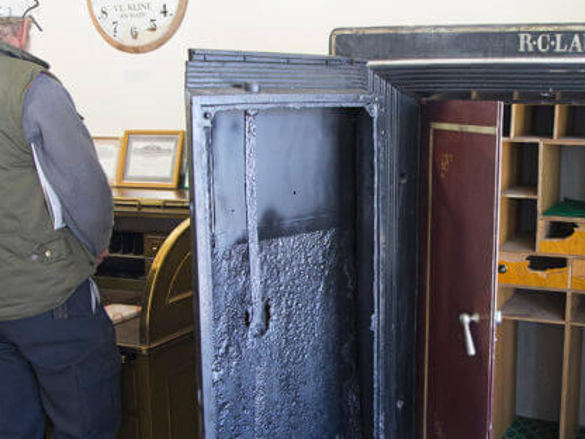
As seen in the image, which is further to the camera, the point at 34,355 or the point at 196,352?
the point at 34,355

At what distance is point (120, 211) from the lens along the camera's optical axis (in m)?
2.95

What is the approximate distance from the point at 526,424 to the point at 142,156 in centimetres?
214

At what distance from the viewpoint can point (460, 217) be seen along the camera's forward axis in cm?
235

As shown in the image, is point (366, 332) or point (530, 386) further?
point (530, 386)

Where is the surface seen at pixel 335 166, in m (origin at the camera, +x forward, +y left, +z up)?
(2.24, -0.13, 0.16)

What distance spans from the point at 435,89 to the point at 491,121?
0.24m

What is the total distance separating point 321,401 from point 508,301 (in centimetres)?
125

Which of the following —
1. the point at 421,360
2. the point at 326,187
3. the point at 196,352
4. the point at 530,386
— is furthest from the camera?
the point at 530,386

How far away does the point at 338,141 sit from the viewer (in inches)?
88.3

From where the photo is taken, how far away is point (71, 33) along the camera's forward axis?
3625mm

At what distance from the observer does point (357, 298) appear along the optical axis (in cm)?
232

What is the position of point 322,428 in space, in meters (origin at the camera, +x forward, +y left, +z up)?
(2.28, -0.09, -0.65)

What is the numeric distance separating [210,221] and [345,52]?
2.70 ft

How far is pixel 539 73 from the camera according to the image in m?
2.13

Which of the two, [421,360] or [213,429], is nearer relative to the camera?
[213,429]

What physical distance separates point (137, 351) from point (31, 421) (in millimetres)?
393

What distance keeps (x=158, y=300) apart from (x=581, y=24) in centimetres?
157

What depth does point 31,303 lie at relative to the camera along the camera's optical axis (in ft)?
7.48

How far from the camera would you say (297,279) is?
2.15 m

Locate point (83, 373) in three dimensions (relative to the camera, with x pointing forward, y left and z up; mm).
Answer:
(2357, 636, -474)

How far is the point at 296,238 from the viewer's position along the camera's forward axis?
7.00ft

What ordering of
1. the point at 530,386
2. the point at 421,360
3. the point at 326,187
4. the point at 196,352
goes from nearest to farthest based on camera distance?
1. the point at 196,352
2. the point at 326,187
3. the point at 421,360
4. the point at 530,386
